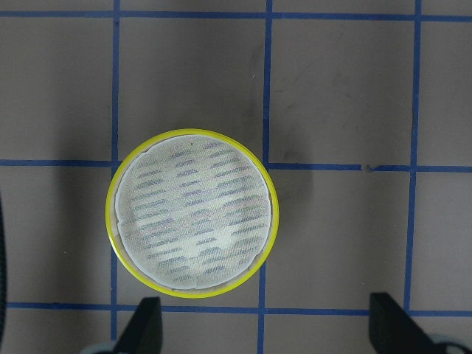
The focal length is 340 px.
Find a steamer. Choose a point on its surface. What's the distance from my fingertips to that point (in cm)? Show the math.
Where the fingertips would meet: pixel (263, 302), depth ≈ 16.0 cm
Steamer: pixel (193, 213), depth ≈ 47.0 cm
Ahead = object depth - fingertip depth = 47.0 - 16.0 = 31.0 cm
Right of the fingertips ≈ -7.5 cm
Down from the fingertips ≈ -0.7 cm
Distance = sqrt(ahead^2 + right^2 + down^2) = sqrt(31.0^2 + (-7.5)^2 + (-0.7)^2) = 31.9 cm
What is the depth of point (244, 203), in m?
0.47
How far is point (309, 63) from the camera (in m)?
0.54
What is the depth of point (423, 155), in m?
0.55
